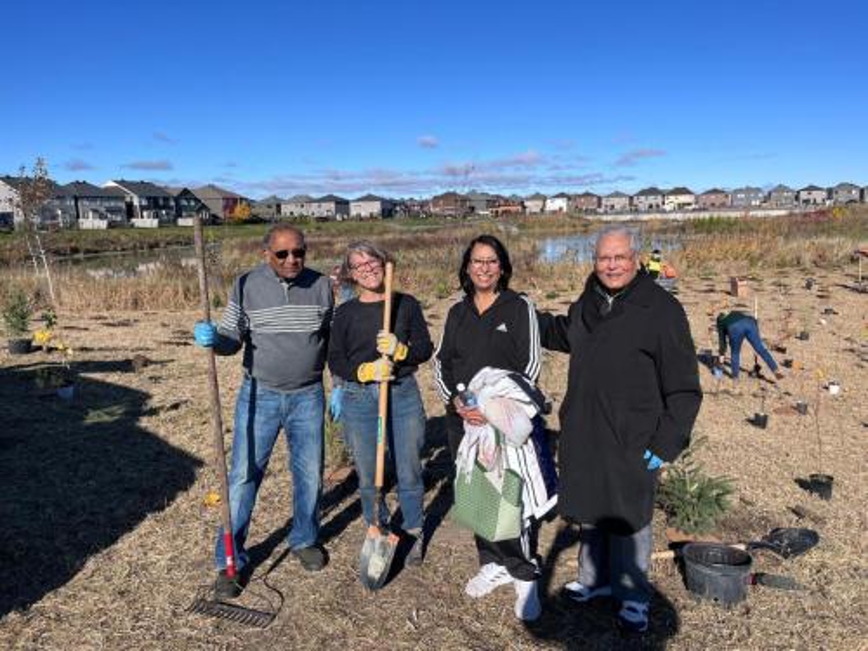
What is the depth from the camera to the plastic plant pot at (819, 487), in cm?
462.9
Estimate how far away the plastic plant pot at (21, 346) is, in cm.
904.7
